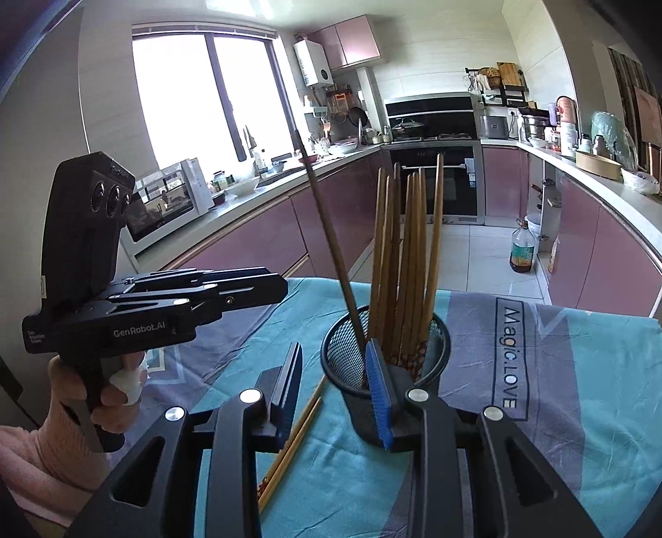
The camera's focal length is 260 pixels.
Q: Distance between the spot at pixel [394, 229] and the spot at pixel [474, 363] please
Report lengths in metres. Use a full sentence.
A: The spot at pixel [474, 363] lies at a distance from the spot at pixel [394, 229] of about 0.161 m.
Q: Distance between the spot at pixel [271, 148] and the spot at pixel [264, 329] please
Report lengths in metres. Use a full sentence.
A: The spot at pixel [264, 329] lies at a distance from the spot at pixel [271, 148] of about 2.031 m.
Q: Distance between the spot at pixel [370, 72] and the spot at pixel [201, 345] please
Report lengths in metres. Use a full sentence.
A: The spot at pixel [201, 345] lies at a distance from the spot at pixel [370, 72] of about 3.008 m.
